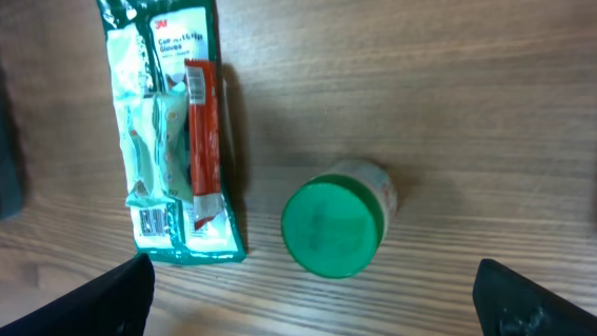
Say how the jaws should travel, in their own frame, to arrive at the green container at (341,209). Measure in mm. It's 17mm right, 50mm down and 106mm forward in the gripper's frame.
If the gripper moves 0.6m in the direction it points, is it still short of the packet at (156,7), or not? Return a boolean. false
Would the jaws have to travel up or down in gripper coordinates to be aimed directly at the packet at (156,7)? To aim directly at the packet at (156,7), the end effector must shift, in its own frame, up.
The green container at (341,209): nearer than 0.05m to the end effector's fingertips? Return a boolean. false
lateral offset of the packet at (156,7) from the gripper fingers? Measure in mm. Looks like 153mm left.
